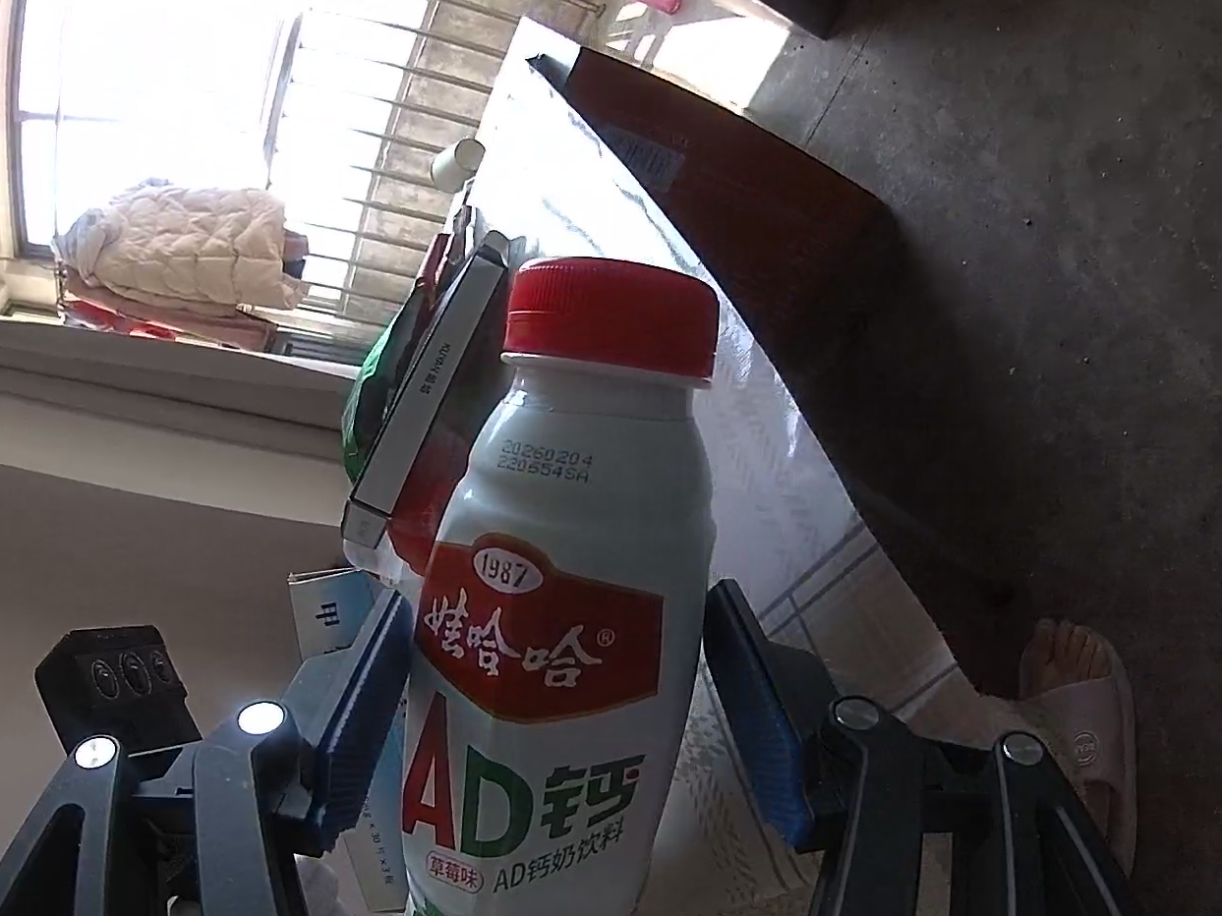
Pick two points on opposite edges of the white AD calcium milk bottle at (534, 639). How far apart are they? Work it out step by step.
True size ≈ 5.0 cm
Edge pixels: (415, 623), (696, 663)
Size in pixels = √((696 - 415)² + (663 - 623)²) = 284 px
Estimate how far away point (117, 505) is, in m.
1.253
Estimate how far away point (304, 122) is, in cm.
189.2
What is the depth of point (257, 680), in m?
1.647
